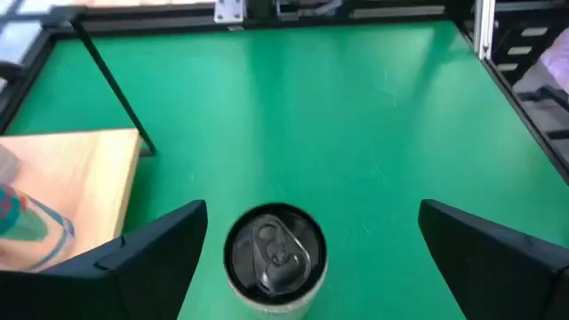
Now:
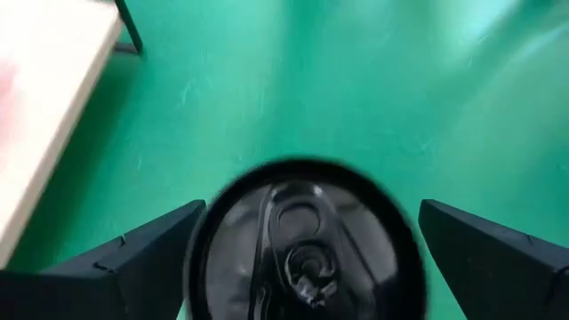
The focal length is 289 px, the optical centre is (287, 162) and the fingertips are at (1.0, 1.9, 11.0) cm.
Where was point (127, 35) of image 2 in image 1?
[145, 144]
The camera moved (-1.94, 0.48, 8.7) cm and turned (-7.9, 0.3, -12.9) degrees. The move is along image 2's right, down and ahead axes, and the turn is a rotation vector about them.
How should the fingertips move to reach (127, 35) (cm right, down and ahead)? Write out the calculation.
Same point in image 1: (145, 144)
Lens distortion: small
Corrected for the turn = (145, 144) rotated by (7.9, -0.3, 12.9) degrees = (152, 71)
Parallax in y = 71 - 35 = 36 px
Pixels from centre = 71 - 162 = -91 px
Depth = (focal length · move down - pixels from centre · move ahead) / parallax = (289 · 0.48 - (-91) · 8.7) / 36 = (138.72 - (-791.7)) / 36 = 930.42 / 36 = 25.8 cm
Right of the camera ≈ -14.4 cm
Down from the camera ≈ -11.6 cm
From the fingertips = (right, down, depth) - fingertips = (-14.4, -11.6, 25.8) - (1.0, 1.9, 11.0) = (-15.4, -13.5, 14.8) cm
Is that point where the fingertips would close? no
